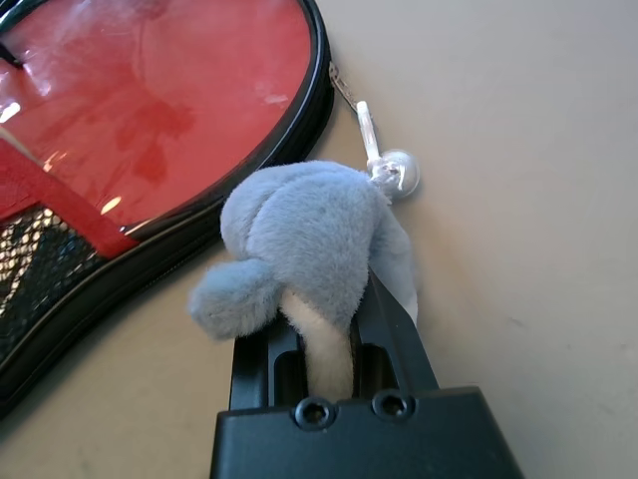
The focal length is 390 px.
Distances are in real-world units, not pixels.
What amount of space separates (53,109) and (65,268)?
0.279ft

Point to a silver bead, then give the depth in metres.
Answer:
(393, 172), 0.178 metres

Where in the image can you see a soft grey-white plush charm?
(308, 239)

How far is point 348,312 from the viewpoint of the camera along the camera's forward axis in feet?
0.327

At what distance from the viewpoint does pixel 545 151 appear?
7.31 inches

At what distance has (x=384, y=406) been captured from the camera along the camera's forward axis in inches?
2.62

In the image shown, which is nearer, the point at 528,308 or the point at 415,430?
the point at 415,430

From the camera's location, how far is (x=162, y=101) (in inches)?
7.51

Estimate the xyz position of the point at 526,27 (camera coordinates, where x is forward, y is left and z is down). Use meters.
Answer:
(0.205, -0.113, -0.112)

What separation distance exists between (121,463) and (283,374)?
0.403 feet

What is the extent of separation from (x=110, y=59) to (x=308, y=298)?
18.3 centimetres

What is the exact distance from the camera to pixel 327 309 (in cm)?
9.8

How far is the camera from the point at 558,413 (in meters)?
0.156

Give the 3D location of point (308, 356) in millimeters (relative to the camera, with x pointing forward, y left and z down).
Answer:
(98, 1, 29)

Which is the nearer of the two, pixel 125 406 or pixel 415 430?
pixel 415 430

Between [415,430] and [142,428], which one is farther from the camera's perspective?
[142,428]

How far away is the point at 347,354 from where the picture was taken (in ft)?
0.327

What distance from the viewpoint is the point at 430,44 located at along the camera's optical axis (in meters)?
0.205

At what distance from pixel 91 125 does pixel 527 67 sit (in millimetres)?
219
